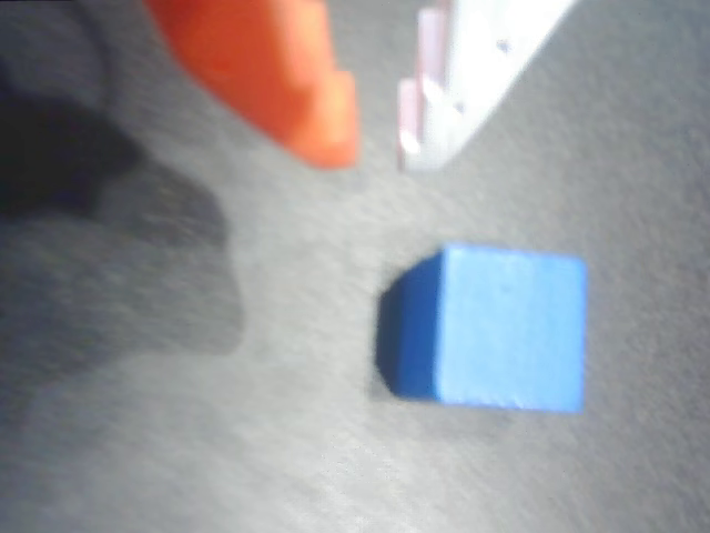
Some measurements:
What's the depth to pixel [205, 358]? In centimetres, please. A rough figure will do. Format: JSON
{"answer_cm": 13}
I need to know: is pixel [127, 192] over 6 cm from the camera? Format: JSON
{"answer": true}
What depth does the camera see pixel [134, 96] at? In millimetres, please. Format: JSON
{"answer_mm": 130}
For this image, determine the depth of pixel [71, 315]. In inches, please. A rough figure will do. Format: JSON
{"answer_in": 5}
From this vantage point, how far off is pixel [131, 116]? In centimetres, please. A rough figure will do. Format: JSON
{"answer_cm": 13}
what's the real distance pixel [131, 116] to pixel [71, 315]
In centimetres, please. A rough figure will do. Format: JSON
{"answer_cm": 4}
